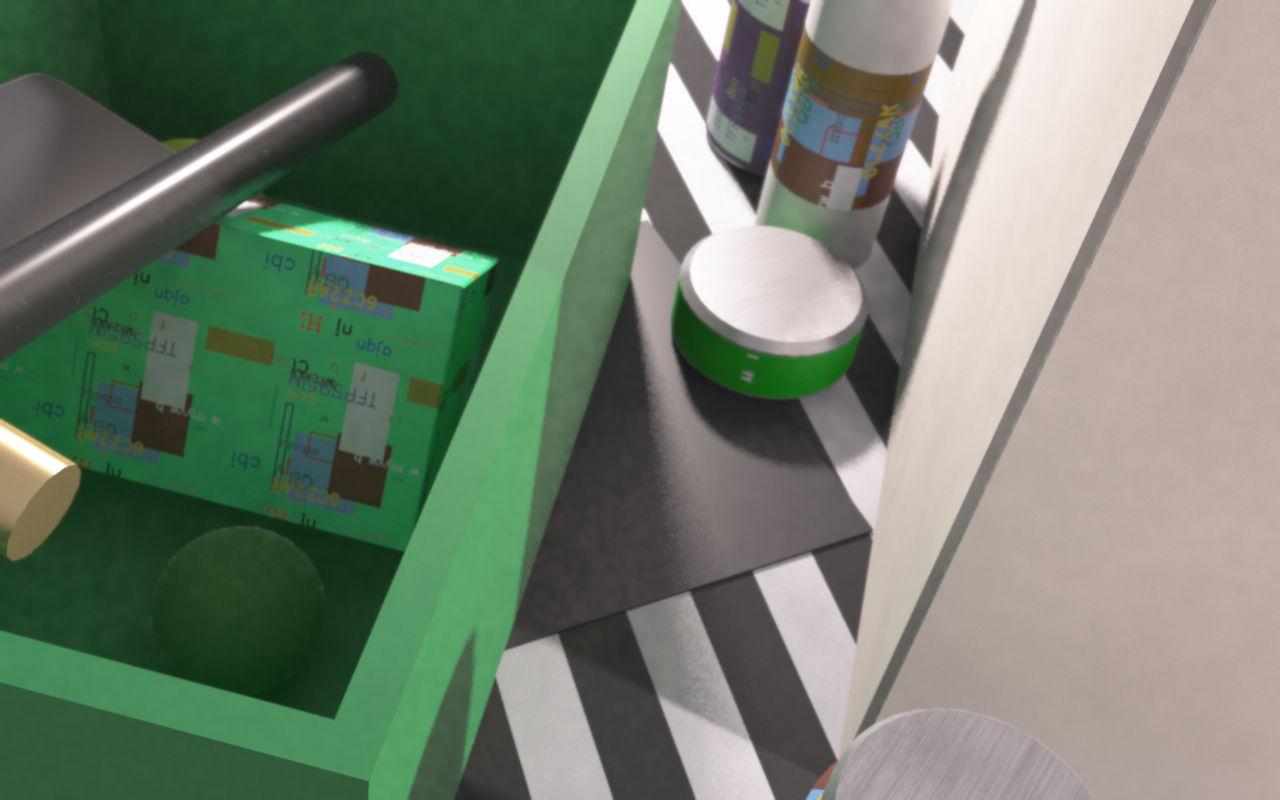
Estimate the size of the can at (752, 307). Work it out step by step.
Actual size ≈ 8.2 cm
Endpoints: (678, 282), (857, 342)
Size in pixels = √((857 − 678)² + (342 − 282)²) = 189 px
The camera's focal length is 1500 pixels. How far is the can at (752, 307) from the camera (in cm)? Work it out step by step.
Distance from the camera = focal length × actual size ÷ size in pixels = 1500 × 8.2 ÷ 189 = 65.1 cm
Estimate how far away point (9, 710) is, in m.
0.328
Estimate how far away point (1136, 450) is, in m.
0.393
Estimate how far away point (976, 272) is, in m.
0.524
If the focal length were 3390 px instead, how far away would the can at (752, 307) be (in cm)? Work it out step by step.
Distance from the camera = focal length × actual size ÷ size in pixels = 3390 × 8.2 ÷ 189 = 147.1 cm
